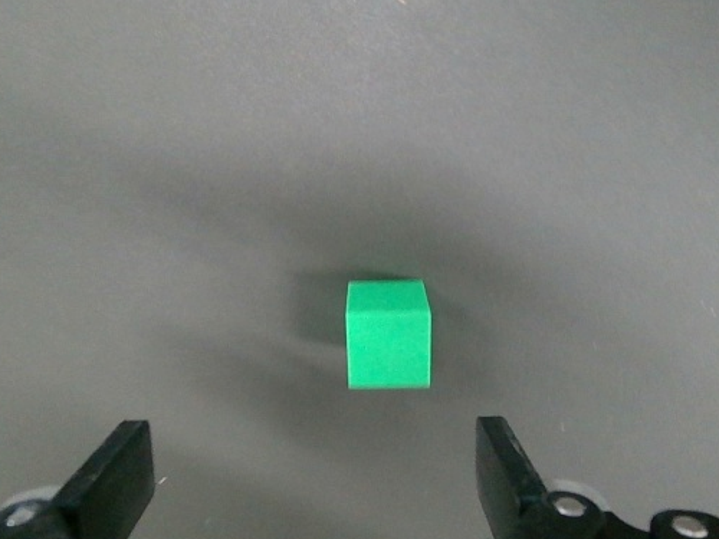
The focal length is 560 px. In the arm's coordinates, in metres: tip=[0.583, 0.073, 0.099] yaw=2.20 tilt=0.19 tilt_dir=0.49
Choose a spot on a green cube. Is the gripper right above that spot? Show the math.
Green cube: at (390, 328)
Spot straight below the gripper: (334, 317)
Gap right in the image ≈ 0.025 m
Gap up in the image ≈ 0.009 m
Image right, in the arm's axes = (cos(yaw), sin(yaw)) = (cos(2.20), sin(2.20)) = (-0.589, 0.808)
Image up, in the arm's axes = (-sin(yaw), cos(yaw)) = (-0.808, -0.589)
Move = gap right * image right + gap up * image up = 0.025 * (-0.589, 0.808) + 0.009 * (-0.808, -0.589) = (-0.022, 0.015) m
Goal = tip + move = (0.583, 0.073) + (-0.022, 0.015) = (0.561, 0.088) m
Length of the move = sqrt((-0.022)^2 + 0.015^2) = 0.027 m
Lined up (within 0.02 m)? 0.027 >= 0.02, so no
